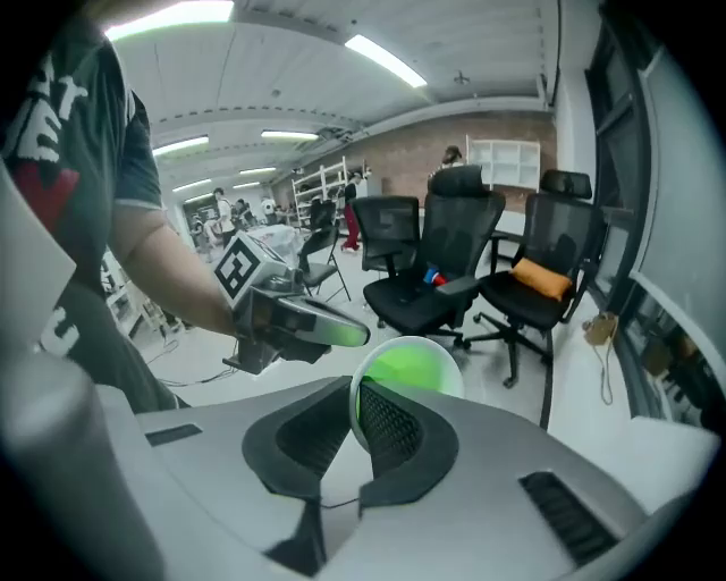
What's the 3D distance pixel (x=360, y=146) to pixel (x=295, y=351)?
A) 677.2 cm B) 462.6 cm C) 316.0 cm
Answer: B) 462.6 cm
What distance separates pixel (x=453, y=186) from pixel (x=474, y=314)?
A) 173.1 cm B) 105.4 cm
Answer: B) 105.4 cm
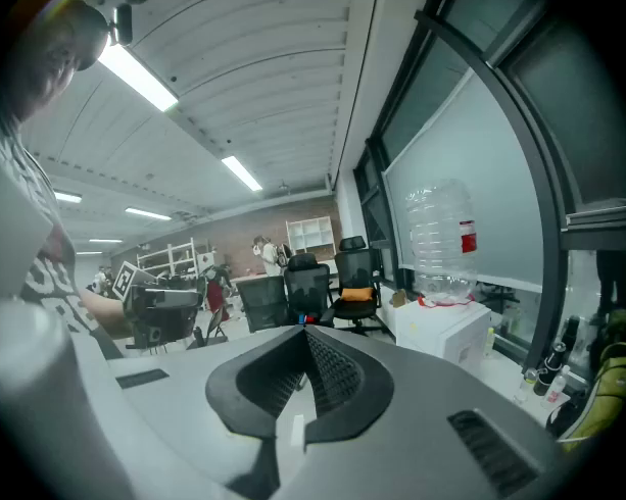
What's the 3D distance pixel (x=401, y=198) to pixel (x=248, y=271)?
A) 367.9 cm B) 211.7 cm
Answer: A) 367.9 cm
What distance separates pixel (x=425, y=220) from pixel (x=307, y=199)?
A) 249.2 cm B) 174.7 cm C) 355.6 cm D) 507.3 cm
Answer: C) 355.6 cm
